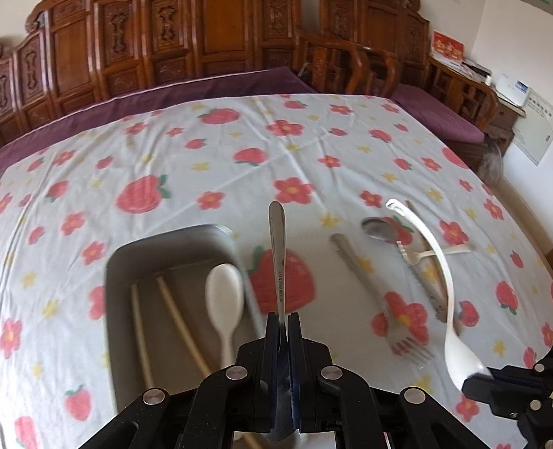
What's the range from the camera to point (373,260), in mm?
The depth is 287 mm.
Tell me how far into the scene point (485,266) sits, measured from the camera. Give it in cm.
Estimated at 29.3 cm.
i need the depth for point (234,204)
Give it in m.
Around 0.332 m.
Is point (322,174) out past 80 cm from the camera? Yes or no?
no
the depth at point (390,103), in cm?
Approximately 65.5 cm.
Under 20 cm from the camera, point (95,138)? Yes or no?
no
